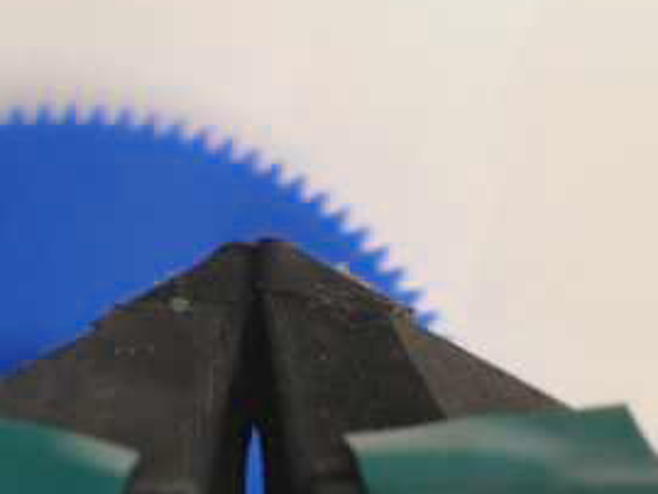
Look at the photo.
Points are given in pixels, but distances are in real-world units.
The point at 451,478 and the point at 529,336 sit about 0.205 meters from each other.
The direct distance between the point at 370,40 and the point at 397,338 works out to 0.182 meters.
The estimated distance from the point at 654,167 to the point at 561,165 is 0.018 meters.
The point at 458,443 is at a depth of 0.089 meters.
